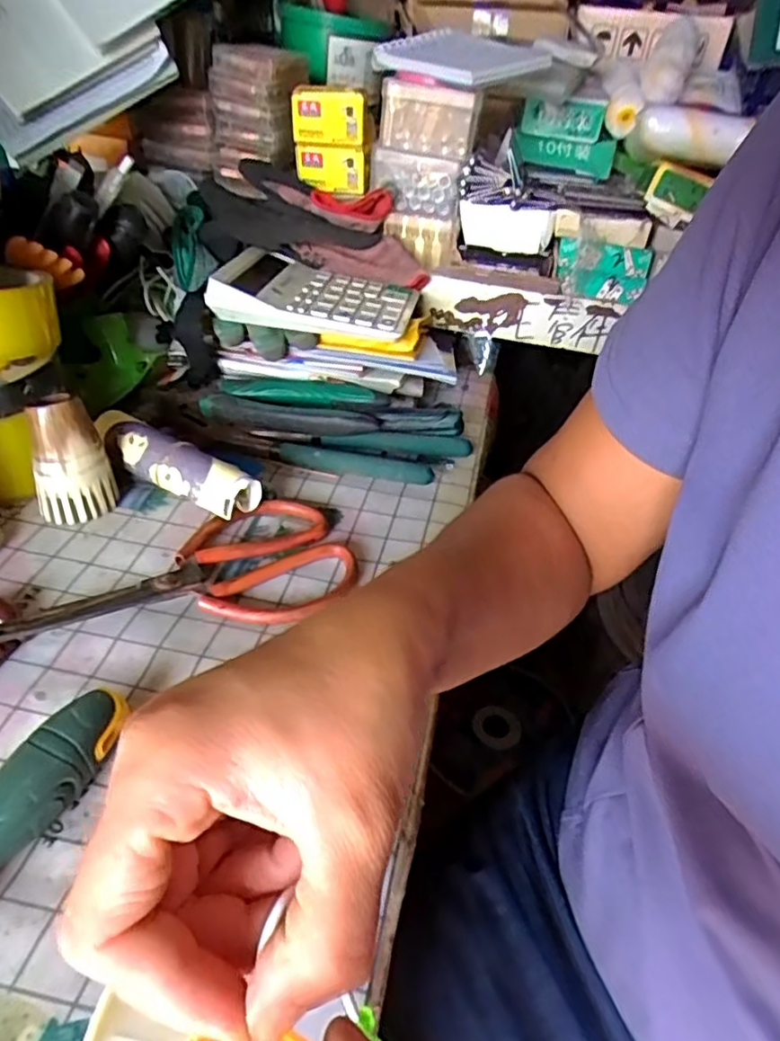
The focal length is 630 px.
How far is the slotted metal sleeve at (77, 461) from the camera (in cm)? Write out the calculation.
Endpoints: (50, 402), (85, 523)
Real size ≈ 8.1 cm
Size in the image = sqrt((85 - 50)^2 + (523 - 402)^2) = 126 px
Depth = focal length * real size / size in the image = 630 * 8.1 / 126 = 40.5 cm
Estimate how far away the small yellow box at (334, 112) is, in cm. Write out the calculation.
Endpoints: (291, 116), (367, 116)
Real size ≈ 6.5 cm
Size in the image = 367 - 291 = 76 px
Depth = focal length * real size / size in the image = 630 * 6.5 / 76 = 53.9 cm
